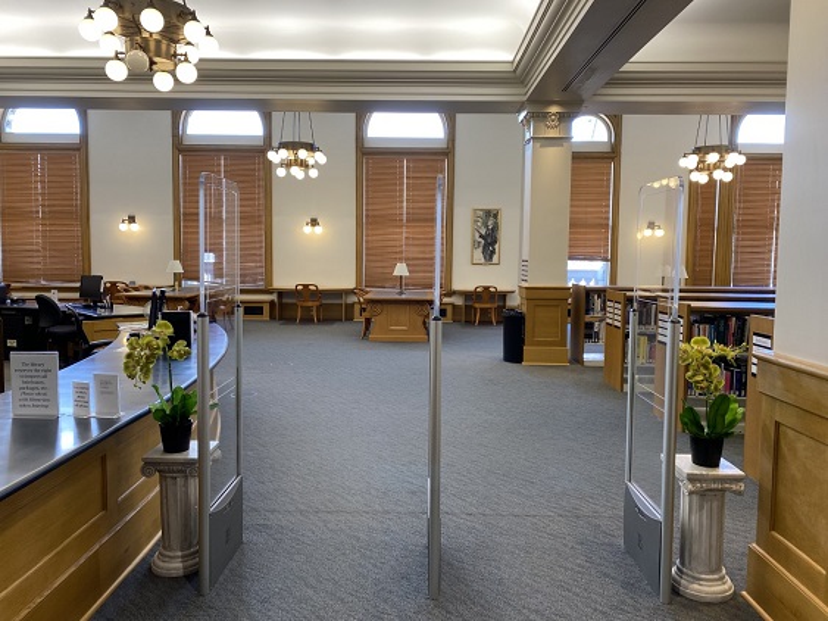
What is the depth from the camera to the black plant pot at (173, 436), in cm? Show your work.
Edge pixels: (177, 421), (177, 453)
True size parallel to the image plane ≈ 13.9 cm
Size in pixels = 453 - 421 = 32 px
Focal length ≈ 650 px
Depth = focal length · true size / size in pixels = 650 · 13.9 / 32 = 282.3 cm
